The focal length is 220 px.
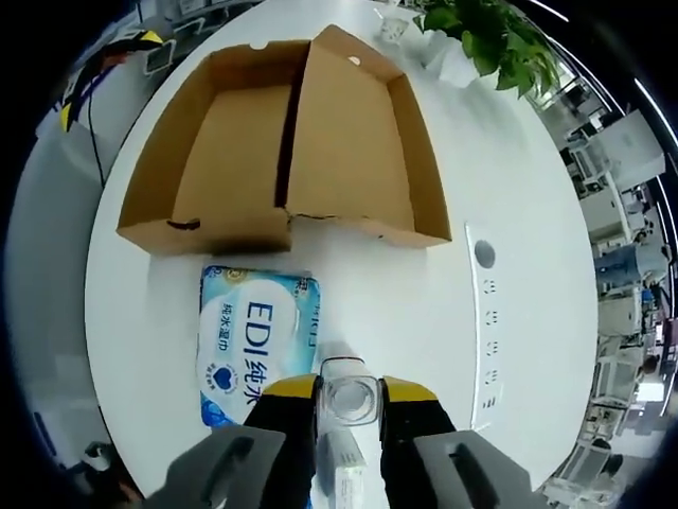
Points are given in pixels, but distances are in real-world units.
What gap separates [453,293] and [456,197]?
0.435ft

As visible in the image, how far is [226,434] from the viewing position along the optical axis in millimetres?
47

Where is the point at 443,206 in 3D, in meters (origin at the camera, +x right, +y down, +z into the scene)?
(0.098, -0.071, 0.215)

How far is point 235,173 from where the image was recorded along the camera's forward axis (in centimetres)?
21.5

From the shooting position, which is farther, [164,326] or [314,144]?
[164,326]

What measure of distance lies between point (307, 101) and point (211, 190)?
0.14m

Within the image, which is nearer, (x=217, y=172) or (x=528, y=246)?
(x=217, y=172)

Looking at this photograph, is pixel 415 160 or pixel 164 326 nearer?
pixel 164 326

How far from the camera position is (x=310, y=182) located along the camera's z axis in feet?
0.49

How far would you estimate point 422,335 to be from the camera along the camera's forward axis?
231mm

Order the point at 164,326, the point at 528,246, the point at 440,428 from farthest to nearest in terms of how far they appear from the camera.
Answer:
the point at 528,246 → the point at 164,326 → the point at 440,428

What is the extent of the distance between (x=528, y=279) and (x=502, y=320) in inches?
3.90

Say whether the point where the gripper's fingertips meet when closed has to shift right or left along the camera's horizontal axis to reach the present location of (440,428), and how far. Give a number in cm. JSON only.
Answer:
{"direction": "right", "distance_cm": 1.9}

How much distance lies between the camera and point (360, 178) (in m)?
0.21

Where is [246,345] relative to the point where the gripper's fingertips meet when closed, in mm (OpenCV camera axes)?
(-82, -6, 8)

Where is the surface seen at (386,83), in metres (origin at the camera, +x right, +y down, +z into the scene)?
(0.058, -0.313, 0.267)

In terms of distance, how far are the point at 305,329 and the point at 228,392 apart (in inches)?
3.03

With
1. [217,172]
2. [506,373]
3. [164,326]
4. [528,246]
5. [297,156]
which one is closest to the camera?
[297,156]

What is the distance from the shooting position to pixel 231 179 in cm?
21.3

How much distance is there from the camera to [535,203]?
1.072 feet

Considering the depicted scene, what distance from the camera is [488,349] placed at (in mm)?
247

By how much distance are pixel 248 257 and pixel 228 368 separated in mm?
116

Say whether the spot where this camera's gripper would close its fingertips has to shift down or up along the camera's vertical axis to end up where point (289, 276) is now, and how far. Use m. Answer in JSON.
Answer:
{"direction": "up", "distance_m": 0.053}

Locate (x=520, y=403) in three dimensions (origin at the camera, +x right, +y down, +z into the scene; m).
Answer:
(0.289, 0.222, 0.249)

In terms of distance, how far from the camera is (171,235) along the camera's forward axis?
0.436ft

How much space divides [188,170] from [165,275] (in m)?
0.13

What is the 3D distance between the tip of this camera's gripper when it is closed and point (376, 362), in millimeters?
97
